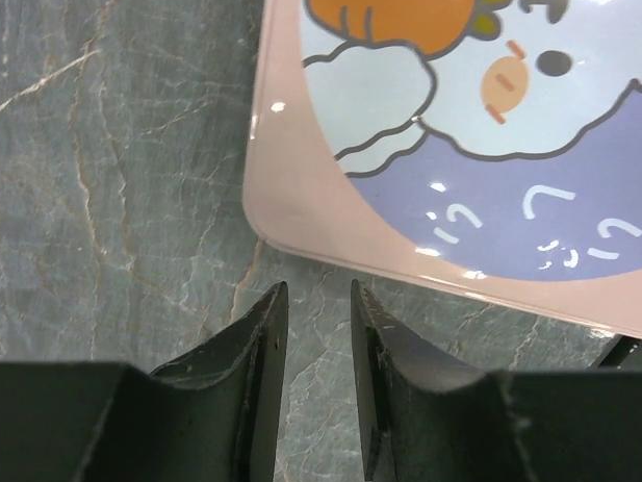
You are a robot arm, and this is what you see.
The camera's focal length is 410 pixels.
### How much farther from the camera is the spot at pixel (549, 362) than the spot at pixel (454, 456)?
Relative to the spot at pixel (454, 456), the spot at pixel (549, 362) is further back by 17.0 centimeters.

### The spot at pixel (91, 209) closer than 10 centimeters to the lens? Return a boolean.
False

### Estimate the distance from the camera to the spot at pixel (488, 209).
Looking through the camera, the spot at pixel (488, 209) is about 12.5 centimeters away.

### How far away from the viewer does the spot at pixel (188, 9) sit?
The range from the camera to the spot at pixel (188, 9) is 18.1 centimeters.

